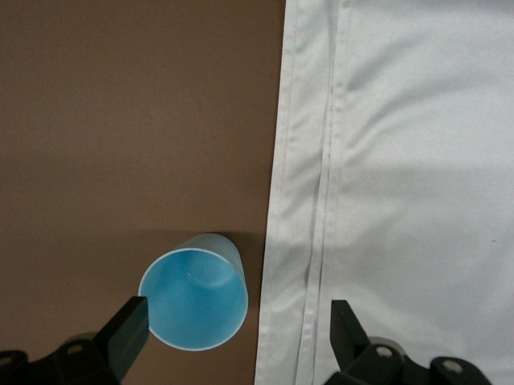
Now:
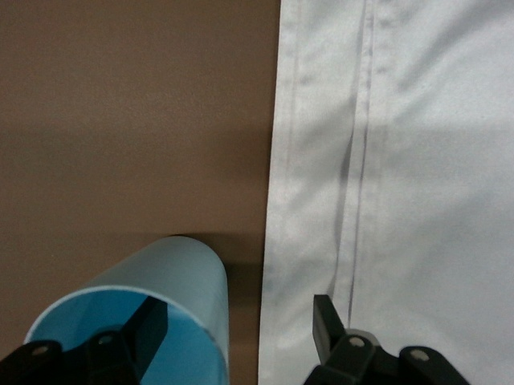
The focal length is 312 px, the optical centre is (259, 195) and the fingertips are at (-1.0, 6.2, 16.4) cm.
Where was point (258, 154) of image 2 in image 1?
[263, 182]
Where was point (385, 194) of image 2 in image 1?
[341, 209]
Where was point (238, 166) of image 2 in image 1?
[250, 189]
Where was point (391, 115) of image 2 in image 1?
[343, 162]
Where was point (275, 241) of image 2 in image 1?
[273, 237]
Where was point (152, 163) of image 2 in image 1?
[195, 186]
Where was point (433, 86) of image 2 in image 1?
[368, 145]
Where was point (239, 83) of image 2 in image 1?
[253, 140]
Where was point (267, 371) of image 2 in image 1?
[264, 328]
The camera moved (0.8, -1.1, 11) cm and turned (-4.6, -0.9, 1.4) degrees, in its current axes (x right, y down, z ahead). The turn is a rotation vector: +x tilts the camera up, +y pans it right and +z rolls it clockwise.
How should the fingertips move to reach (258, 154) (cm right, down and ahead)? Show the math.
In image 1: (263, 182)
Lens distortion: small
Without the rotation = (263, 182) rotated by (4.6, 0.9, -1.4) degrees = (267, 157)
Parallax in x = 267 - 258 = 9 px, too small to triangulate
Depth ~ 17.8 cm
Right of the camera = (x - centre x) * depth / focal length = (258 - 259) * 17.8 / 312 = -0.1 cm
Down from the camera = (y - centre y) * depth / focal length = (154 - 195) * 17.8 / 312 = -2.3 cm
Offset = (right, down, depth) - fingertips = (-0.1, -2.3, 17.8) - (-1.0, 6.2, 16.4) = (0.9, -8.5, 1.4) cm
Between the fingers? no
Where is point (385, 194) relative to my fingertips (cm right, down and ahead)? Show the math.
In image 1: (341, 209)
Lens distortion: small
Without the rotation = (341, 209) rotated by (4.6, 0.9, -1.4) degrees = (346, 182)
Parallax in x = 346 - 385 = -39 px
Pixels from centre = 346 - 259 = 87 px
Depth = (focal length * move right - pixels from centre * move ahead) / parallax = (312 * 0.8 - 87 * 11) / (-39) = (249.6 - 957) / (-39) = -707.4 / (-39) = 18.1 cm
Right of the camera = (x - centre x) * depth / focal length = (385 - 259) * 18.1 / 312 = 7.3 cm
Down from the camera = (y - centre y) * depth / focal length = (194 - 195) * 18.1 / 312 = -0.1 cm
Offset = (right, down, depth) - fingertips = (7.3, -0.1, 18.1) - (-1.0, 6.2, 16.4) = (8.3, -6.3, 1.7) cm
Between the fingers? no
